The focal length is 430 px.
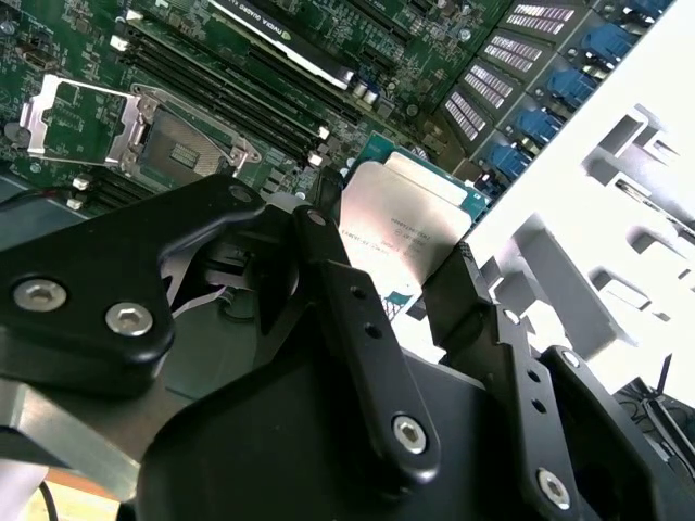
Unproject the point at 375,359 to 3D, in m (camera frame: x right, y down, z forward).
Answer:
(0.005, 0.018, 0.074)

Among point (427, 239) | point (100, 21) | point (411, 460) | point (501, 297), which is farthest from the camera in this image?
point (501, 297)

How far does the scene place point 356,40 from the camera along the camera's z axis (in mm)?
286

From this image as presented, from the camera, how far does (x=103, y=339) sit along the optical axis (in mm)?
61

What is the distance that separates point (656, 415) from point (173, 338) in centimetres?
152.5

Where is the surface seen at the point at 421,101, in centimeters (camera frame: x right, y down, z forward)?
(5.4, -11.2, 30.7)

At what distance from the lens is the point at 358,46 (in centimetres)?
28.8

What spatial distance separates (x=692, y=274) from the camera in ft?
1.32

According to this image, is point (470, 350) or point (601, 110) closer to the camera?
point (470, 350)

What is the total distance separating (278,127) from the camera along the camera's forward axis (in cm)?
31.7

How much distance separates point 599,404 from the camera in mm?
99

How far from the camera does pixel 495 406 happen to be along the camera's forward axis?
0.292 feet

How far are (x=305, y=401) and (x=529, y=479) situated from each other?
38 mm

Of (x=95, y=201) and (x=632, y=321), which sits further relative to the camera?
(x=632, y=321)

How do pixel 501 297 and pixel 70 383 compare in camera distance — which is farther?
pixel 501 297

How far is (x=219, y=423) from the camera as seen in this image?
0.06 m

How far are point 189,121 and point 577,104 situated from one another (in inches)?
10.08

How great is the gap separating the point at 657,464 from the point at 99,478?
0.340 ft

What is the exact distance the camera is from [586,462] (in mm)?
95

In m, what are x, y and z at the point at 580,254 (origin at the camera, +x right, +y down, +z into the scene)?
(0.213, -0.003, 0.389)

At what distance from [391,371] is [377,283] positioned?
8.2cm

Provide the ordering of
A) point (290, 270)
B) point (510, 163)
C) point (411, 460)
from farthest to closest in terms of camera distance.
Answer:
point (510, 163), point (290, 270), point (411, 460)

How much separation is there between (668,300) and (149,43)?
50.7cm
